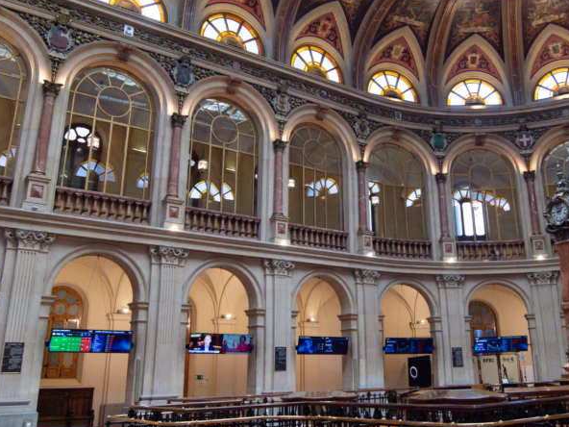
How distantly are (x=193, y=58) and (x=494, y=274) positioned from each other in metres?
12.8

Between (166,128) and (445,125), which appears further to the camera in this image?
(445,125)

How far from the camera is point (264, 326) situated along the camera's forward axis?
17.3 metres

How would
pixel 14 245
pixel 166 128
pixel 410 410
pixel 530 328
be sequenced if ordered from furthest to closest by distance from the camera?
pixel 530 328, pixel 166 128, pixel 14 245, pixel 410 410

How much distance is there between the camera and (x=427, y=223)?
21.6 m

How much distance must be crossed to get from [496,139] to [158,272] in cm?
1384

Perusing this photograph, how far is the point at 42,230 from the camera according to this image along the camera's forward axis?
14.7 m

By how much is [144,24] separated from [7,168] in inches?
214

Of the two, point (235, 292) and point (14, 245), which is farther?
point (235, 292)

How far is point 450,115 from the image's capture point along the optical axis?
877 inches

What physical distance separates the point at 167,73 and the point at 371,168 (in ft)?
26.4

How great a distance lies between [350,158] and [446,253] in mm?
4964

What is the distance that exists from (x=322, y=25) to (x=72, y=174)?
1031 centimetres

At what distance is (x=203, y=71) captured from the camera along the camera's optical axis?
59.4 feet

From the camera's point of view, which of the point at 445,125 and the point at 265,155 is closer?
the point at 265,155

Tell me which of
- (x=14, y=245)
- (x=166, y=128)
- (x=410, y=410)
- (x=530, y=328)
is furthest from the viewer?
(x=530, y=328)

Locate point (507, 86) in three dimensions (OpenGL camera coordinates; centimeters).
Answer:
(912, 519, -2283)

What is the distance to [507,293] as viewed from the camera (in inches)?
916

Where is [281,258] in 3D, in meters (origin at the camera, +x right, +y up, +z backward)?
(-0.05, -1.32, -17.93)

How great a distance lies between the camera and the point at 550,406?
9065mm

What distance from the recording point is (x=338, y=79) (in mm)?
21651

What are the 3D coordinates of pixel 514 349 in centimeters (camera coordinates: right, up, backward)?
(823, -485, -2049)

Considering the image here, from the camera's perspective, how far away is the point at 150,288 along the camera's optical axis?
15.8 meters
